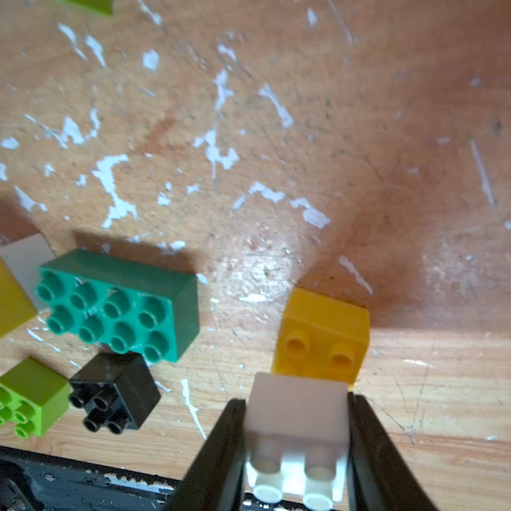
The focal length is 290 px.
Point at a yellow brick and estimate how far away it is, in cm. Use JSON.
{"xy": [323, 341], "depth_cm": 10.2}
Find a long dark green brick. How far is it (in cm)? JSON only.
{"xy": [117, 305], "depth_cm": 11.2}
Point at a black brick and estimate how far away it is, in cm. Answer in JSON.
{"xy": [112, 393], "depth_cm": 14.4}
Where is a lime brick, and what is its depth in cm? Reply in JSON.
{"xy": [29, 397], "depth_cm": 16.8}
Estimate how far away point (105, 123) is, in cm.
10.9
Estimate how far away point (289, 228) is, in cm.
10.8
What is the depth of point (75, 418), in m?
0.200
